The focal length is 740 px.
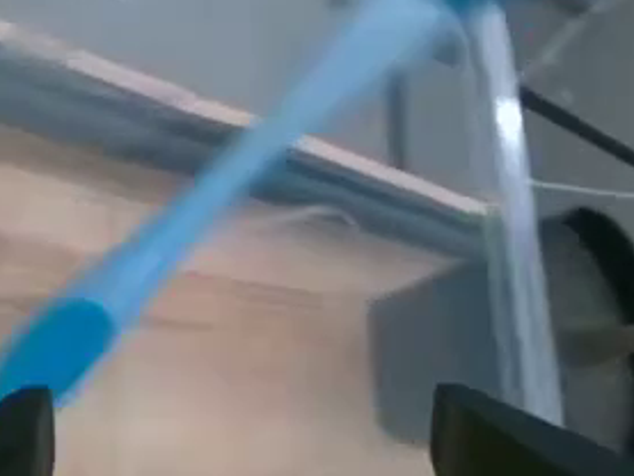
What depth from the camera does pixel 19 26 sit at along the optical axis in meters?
0.26

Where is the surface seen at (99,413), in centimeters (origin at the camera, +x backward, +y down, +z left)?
(-25.2, 6.2, 7.8)

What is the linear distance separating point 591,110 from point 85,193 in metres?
2.79

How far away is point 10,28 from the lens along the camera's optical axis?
0.26 metres

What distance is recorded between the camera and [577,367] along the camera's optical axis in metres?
0.33

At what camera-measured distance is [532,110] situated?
2.53m

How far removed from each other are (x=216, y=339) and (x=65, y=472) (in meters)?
0.09

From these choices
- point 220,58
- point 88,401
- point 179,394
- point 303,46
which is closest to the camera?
point 88,401

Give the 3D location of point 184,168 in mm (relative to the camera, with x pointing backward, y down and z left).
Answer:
(-305, -29, 56)

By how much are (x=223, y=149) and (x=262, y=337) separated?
0.267 feet

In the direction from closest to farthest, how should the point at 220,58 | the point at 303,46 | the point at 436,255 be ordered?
the point at 220,58 → the point at 303,46 → the point at 436,255

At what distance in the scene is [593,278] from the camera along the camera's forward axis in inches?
14.32

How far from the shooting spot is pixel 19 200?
0.25 metres

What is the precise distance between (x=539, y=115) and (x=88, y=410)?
2471 mm

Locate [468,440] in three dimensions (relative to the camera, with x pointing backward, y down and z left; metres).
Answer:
(-0.098, 0.026, -0.019)

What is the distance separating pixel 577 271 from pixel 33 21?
0.25 m

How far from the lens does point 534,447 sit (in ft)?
0.28

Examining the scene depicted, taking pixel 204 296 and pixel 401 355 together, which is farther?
pixel 401 355

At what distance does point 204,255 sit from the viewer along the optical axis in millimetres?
306

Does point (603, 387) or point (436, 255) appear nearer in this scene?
point (603, 387)

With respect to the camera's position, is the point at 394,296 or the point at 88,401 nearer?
the point at 88,401

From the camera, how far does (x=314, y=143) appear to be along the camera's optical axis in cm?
34.5

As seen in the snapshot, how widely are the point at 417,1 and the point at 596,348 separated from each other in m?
0.22
